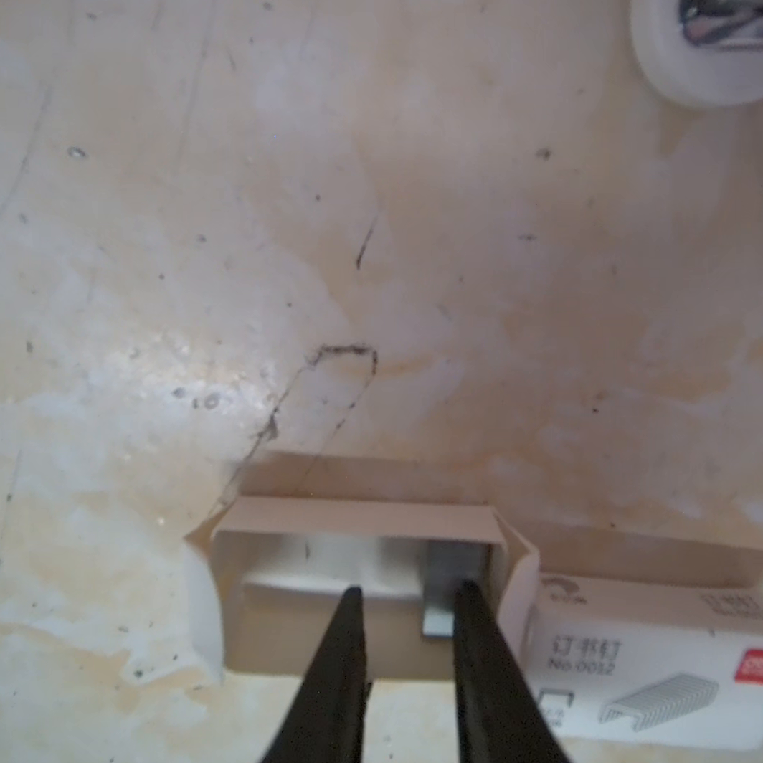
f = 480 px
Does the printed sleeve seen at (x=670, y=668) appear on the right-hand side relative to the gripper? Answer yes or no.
Yes.
